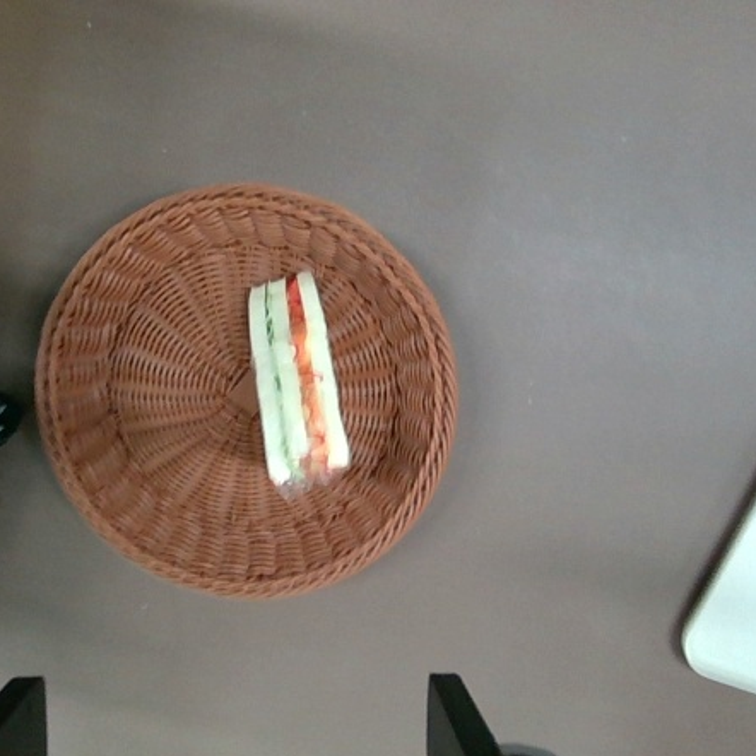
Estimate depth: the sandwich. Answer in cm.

It's about 41.3 cm away.

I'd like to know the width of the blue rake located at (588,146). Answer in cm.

I can't spot any blue rake.

